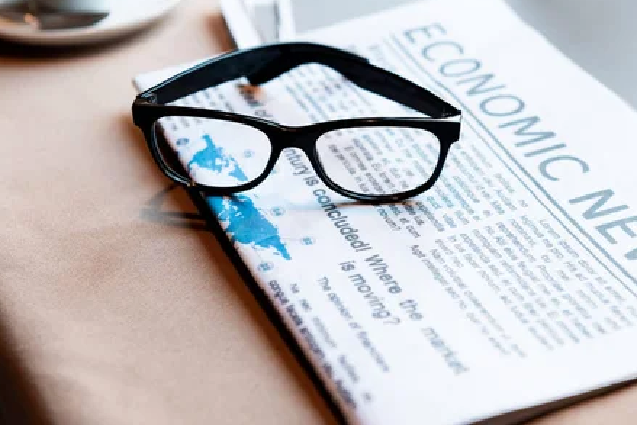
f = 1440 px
Please tell me how long the eyeglasses is. My estimate is 156 mm.
What is the length of the eyeglass lens near (379, 158) at its widest or tallest, whichever is longer? I'd put the eyeglass lens near (379, 158) at 56 mm.
Camera-to-eyeglasses range? It's roughly 697 mm from the lens.
